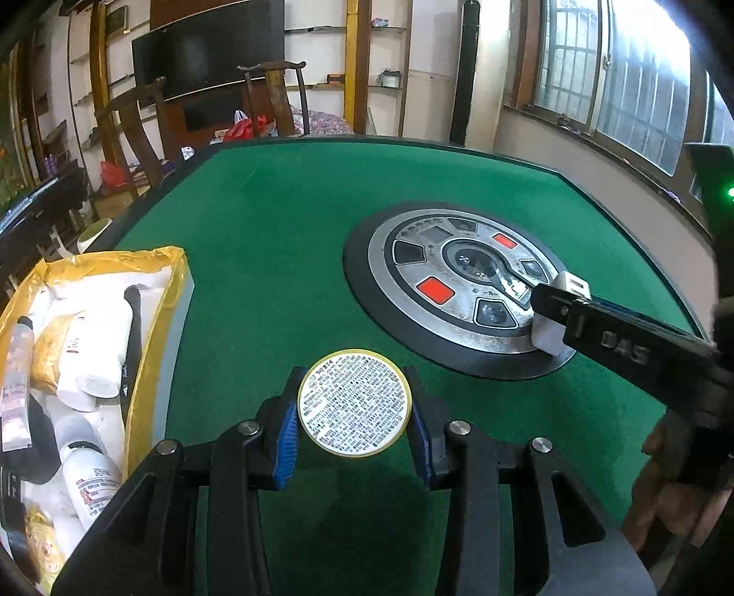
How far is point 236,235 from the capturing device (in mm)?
251

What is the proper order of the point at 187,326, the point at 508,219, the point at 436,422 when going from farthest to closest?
the point at 508,219, the point at 187,326, the point at 436,422

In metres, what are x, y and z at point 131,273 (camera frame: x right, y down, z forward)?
(-0.174, -0.023, 0.172)

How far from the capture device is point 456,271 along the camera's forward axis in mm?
219

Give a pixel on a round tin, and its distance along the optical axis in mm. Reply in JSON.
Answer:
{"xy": [353, 404], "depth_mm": 86}

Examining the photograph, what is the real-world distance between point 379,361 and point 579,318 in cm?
10.0

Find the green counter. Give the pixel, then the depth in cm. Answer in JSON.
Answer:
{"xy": [285, 220], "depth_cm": 27.0}

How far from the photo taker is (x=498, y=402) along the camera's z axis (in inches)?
5.54

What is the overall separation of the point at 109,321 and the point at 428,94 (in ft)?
7.487

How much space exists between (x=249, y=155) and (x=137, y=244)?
286 millimetres

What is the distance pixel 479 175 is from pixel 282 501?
19.11 inches

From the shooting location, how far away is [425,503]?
4.17 inches

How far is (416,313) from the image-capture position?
186 mm

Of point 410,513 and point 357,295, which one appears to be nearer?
point 410,513

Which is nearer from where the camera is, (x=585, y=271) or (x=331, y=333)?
(x=331, y=333)

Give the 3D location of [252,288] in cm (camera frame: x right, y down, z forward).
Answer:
(-7.6, -1.0, 20.2)

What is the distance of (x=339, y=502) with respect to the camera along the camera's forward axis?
0.350ft

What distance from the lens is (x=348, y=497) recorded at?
0.356 ft

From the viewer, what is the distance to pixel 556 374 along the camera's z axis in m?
0.151
